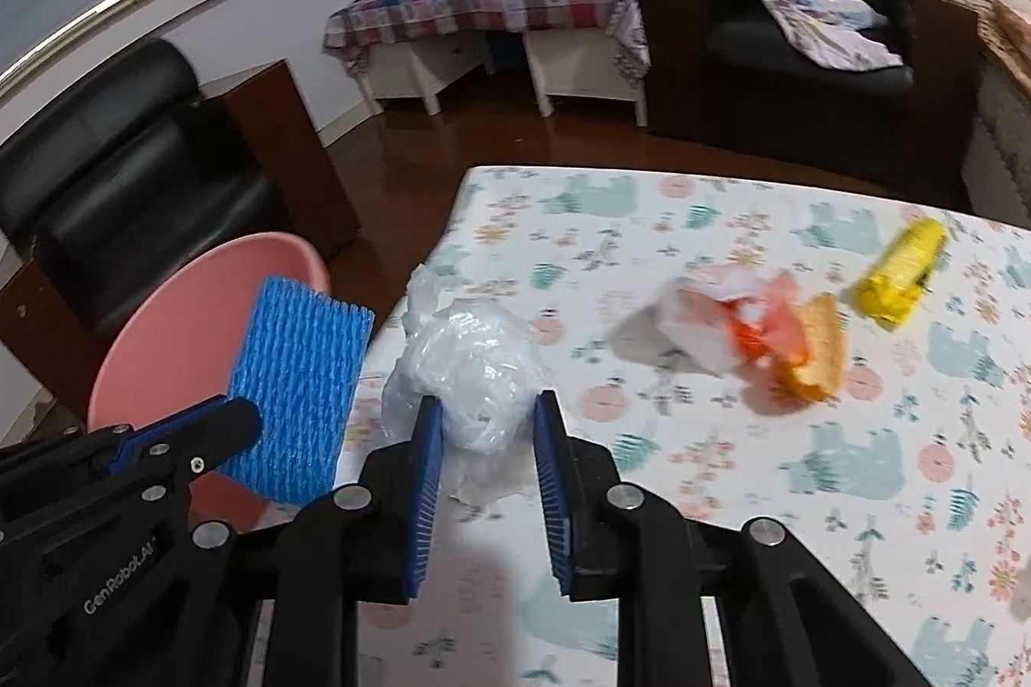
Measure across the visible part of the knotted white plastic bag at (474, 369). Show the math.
Actual span ~ 5.5 cm
Endpoints: (446, 487), (491, 300)
Apparent span = sqrt((491 - 446)**2 + (487 - 300)**2) = 192 px
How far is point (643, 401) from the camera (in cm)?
21.9
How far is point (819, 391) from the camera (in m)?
0.17
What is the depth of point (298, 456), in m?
0.16
